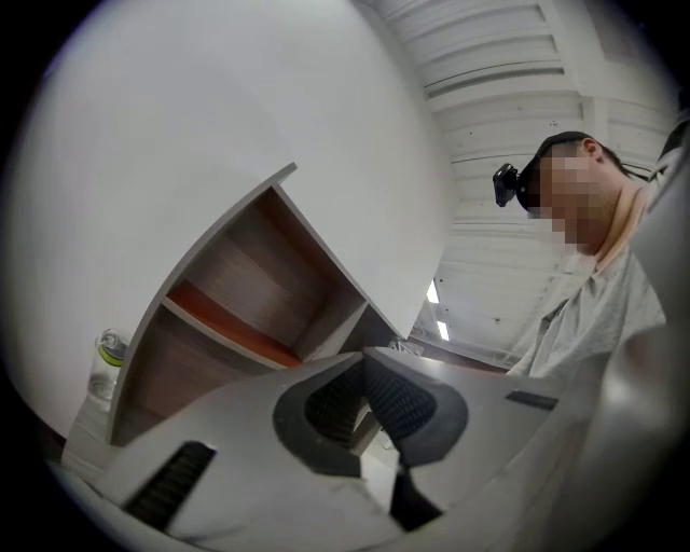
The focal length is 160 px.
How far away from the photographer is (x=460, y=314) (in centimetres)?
326.5

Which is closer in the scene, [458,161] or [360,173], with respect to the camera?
[360,173]

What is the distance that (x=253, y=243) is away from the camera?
1.014 ft

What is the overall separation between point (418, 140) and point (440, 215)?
528 mm

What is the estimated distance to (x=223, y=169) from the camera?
9.57 inches

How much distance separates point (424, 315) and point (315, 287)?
15.706 feet

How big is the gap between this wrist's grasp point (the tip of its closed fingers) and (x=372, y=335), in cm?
57.1

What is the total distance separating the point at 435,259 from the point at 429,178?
0.54 m

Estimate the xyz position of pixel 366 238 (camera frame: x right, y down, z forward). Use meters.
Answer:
(0.054, -0.120, 0.550)

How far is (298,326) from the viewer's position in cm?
41.5

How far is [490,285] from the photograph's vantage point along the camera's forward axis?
2.10 meters

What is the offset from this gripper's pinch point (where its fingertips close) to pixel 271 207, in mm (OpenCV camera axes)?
(-149, -172, 152)

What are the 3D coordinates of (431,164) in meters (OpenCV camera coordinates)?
(0.532, -0.716, 0.881)

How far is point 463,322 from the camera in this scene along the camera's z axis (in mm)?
3506

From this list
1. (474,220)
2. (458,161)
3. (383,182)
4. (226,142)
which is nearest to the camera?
(226,142)

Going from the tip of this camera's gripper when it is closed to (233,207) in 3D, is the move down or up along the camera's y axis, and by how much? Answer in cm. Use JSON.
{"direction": "up", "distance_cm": 13.8}

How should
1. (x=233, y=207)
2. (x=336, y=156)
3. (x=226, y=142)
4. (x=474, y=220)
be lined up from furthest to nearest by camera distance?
(x=474, y=220) → (x=336, y=156) → (x=226, y=142) → (x=233, y=207)

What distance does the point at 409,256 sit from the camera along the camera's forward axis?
0.78 meters

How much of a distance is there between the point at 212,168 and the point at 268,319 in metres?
0.35

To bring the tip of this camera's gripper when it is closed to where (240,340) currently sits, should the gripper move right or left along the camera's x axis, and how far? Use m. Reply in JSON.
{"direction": "left", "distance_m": 0.182}

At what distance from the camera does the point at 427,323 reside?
493.8 centimetres

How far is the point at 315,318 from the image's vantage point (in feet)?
1.42

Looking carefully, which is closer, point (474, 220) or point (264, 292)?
point (264, 292)

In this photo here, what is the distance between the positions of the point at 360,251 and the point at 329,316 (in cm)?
24.4

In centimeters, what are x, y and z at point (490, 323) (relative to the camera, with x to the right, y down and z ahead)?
(306.8, 111.1, 284.1)

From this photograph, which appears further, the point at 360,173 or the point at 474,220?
the point at 474,220

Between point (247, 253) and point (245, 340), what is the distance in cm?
17.2
